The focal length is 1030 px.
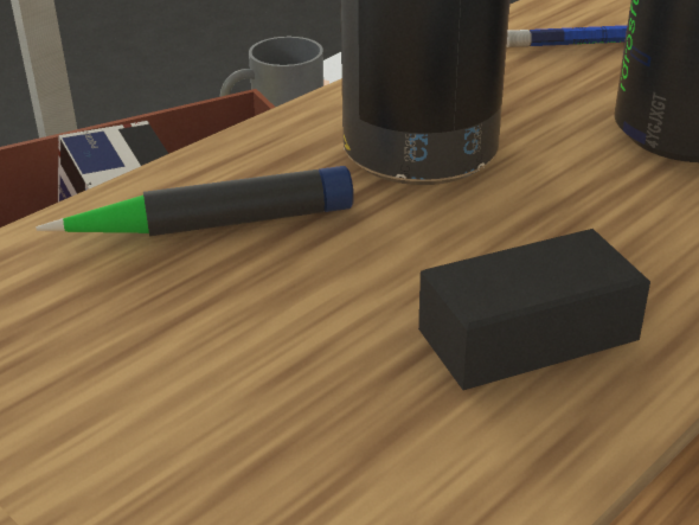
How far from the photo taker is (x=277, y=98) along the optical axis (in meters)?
1.027

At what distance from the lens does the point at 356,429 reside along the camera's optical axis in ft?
0.992

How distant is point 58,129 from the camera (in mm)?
2612

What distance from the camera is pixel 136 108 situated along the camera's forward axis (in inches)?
113.35

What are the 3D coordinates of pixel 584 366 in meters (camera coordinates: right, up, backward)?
(0.074, -0.033, -0.324)

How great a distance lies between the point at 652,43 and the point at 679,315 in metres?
0.123

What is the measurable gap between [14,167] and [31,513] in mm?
590

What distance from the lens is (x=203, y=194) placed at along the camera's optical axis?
38.2 centimetres

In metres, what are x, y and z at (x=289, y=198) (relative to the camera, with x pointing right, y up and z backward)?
(-0.023, 0.024, -0.388)

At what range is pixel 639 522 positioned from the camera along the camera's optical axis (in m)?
0.636

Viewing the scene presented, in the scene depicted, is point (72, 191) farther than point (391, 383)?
Yes

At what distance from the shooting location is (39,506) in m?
0.280

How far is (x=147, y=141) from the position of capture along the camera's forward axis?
792mm

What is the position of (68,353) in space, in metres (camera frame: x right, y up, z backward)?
(-0.091, -0.029, -0.333)

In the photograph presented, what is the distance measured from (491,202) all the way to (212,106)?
0.513 metres

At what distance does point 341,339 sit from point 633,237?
123 mm

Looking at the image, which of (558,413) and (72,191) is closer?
(558,413)

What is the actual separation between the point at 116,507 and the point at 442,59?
7.89 inches

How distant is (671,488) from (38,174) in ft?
1.756

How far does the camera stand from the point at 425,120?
15.59 inches
